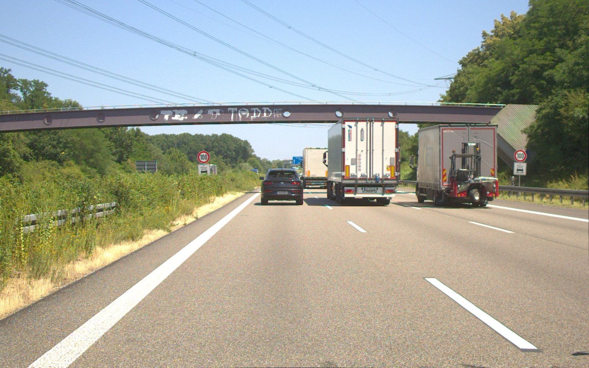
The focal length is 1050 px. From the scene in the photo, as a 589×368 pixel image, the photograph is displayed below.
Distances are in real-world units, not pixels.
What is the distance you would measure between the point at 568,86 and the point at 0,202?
66.9 meters

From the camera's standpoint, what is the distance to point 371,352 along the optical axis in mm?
8935

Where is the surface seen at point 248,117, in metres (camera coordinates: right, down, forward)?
(-3.37, -4.73, 79.53)

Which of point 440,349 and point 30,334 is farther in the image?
point 30,334

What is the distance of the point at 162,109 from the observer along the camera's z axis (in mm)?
79526

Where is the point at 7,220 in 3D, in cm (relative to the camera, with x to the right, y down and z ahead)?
(-389, 55, 1436)

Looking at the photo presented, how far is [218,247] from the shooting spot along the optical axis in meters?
21.0

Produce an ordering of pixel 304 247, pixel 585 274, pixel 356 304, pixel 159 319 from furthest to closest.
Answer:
pixel 304 247, pixel 585 274, pixel 356 304, pixel 159 319

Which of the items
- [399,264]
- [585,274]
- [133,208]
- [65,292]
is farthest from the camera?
[133,208]

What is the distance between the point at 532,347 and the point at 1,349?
4526 millimetres

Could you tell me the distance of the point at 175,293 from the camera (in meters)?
13.0

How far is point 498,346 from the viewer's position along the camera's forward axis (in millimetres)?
9066

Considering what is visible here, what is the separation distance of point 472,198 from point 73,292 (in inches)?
1320

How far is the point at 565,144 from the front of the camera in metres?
66.9

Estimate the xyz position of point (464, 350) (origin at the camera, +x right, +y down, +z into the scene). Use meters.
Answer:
(1.45, 1.43, 8.87)

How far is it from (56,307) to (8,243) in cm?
163

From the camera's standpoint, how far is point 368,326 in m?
10.3

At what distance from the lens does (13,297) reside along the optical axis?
12.0 metres

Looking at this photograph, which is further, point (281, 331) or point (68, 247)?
point (68, 247)

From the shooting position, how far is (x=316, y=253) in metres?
19.5

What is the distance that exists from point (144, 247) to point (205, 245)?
122cm

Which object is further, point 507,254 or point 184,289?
point 507,254

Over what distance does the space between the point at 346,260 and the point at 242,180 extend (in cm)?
5974
